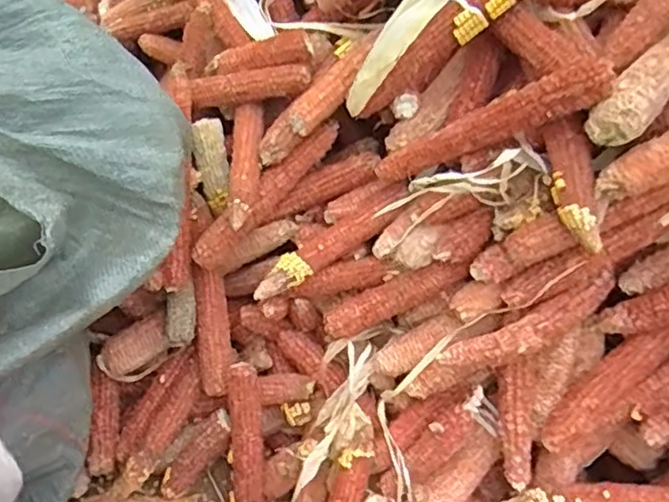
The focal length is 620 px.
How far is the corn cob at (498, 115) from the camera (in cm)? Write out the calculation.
Edges: (376, 171), (614, 72)
Real size ≈ 19.7 cm
Apparent size = √((614 − 376)² + (171 − 72)²) = 258 px
Depth = focal length × real size / apparent size = 620 × 19.7 / 258 = 47.3 cm
